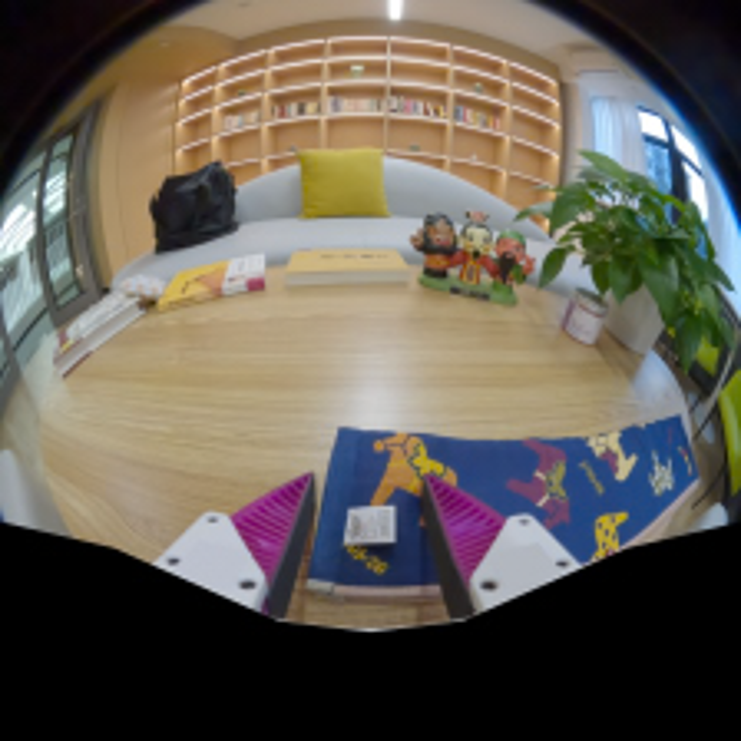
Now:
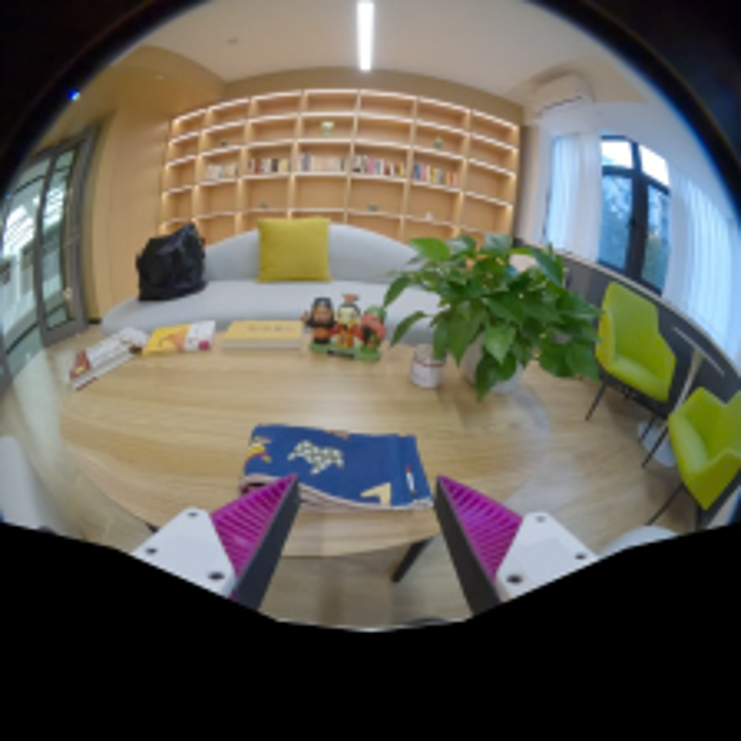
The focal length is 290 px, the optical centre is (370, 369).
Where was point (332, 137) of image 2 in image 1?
[364, 79]
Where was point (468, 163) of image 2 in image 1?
[511, 110]
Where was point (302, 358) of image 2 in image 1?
[416, 298]
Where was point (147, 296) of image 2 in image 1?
[165, 245]
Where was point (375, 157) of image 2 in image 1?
[413, 98]
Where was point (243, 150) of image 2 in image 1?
[264, 97]
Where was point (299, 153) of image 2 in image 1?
[328, 96]
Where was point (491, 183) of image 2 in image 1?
[534, 131]
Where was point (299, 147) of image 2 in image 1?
[328, 90]
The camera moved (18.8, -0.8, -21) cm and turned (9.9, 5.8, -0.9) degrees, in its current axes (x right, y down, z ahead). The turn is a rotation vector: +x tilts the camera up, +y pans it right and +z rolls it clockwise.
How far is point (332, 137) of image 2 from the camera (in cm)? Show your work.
Match in image 1: (364, 79)
Lens distortion: too large to triangulate
Depth ~ 220.4 cm
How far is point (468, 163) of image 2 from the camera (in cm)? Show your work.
Match in image 1: (511, 110)
Lens distortion: too large to triangulate
Depth ~ 231.0 cm
